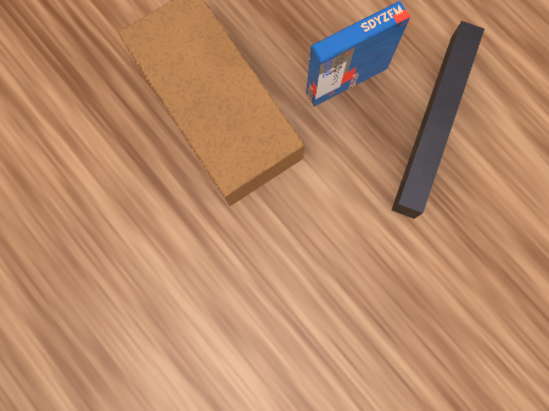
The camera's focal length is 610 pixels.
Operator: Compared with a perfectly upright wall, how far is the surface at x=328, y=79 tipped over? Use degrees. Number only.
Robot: 0
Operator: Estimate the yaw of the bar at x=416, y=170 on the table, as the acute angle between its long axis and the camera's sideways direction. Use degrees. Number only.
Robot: 69
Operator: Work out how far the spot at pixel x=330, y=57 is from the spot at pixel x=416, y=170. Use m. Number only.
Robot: 0.076
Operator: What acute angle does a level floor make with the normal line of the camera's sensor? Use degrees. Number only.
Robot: 81
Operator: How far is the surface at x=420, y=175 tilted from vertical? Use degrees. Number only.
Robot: 90
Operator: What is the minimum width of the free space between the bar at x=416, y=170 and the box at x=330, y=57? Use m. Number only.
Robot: 0.027
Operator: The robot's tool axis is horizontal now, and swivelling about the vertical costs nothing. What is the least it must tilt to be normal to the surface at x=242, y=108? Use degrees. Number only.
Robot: 90
